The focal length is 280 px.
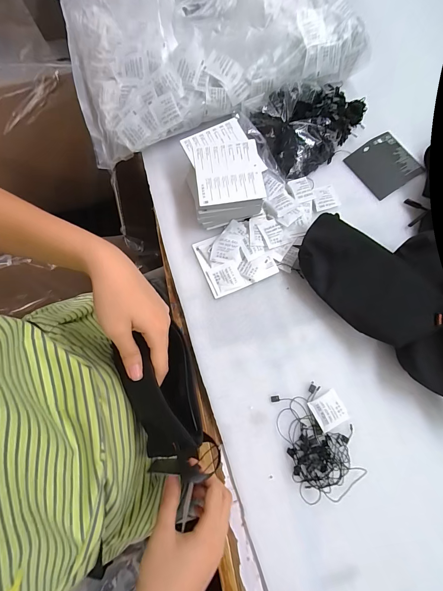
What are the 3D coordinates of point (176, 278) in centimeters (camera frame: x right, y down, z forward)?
(-6.6, -2.5, 40.6)

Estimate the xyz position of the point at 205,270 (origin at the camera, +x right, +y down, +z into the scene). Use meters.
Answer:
(-0.024, -0.037, 0.405)

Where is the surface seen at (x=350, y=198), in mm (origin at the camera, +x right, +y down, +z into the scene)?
(204, -153, 440)

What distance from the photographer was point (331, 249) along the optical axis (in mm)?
368

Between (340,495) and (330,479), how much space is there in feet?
0.068

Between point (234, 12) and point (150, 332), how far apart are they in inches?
19.89

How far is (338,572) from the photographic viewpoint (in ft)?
1.041

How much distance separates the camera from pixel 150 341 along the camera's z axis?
275 mm

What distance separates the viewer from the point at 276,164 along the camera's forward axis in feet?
1.446

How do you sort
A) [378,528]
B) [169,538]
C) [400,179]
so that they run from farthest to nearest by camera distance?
[400,179]
[378,528]
[169,538]

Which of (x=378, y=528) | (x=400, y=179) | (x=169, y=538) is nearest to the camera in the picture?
(x=169, y=538)

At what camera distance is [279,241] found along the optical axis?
408 mm

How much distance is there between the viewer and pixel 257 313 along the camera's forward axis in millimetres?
389

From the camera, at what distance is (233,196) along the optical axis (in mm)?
375

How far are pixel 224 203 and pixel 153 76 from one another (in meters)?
0.226

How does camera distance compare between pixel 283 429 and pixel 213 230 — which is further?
pixel 213 230

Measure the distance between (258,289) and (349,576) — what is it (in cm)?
35.0

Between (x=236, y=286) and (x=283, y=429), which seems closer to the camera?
(x=283, y=429)

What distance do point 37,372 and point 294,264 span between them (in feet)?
1.095

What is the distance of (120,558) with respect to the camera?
0.449 metres

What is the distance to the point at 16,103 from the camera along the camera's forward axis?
696mm

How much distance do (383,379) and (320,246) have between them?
0.194 meters

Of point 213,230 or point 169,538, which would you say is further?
point 213,230
